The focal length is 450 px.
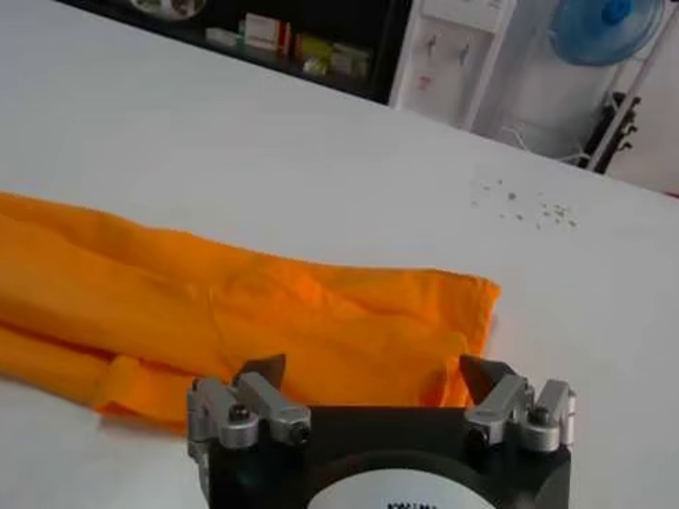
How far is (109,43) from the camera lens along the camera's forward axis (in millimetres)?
641

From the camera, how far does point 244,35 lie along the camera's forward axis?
1839mm

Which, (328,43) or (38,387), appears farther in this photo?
(328,43)

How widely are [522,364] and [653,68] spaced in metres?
1.779

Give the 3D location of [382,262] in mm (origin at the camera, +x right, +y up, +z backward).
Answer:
(35, -6, -371)

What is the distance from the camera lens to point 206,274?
1.031 feet

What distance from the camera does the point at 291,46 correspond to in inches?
73.55

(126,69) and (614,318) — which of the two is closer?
(614,318)

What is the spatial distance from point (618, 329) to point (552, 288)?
59 millimetres

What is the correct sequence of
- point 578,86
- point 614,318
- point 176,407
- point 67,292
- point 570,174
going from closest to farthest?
point 176,407 < point 67,292 < point 614,318 < point 570,174 < point 578,86

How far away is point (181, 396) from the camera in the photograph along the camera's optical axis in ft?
0.806

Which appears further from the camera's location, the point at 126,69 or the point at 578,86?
the point at 578,86

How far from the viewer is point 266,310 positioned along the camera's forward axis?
30.6 cm

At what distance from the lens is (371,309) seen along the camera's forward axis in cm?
32.7

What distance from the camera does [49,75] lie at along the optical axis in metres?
0.528

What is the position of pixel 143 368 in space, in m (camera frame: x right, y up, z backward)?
(-0.109, -0.064, -0.255)

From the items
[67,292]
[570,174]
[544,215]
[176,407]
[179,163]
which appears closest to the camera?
[176,407]

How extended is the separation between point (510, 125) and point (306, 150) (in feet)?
5.180

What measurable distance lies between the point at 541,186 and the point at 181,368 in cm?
45.7

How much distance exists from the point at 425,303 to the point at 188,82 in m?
0.443

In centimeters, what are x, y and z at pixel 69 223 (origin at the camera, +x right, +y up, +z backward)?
(-18.7, 2.2, -31.9)

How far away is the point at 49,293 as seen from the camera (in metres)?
0.275
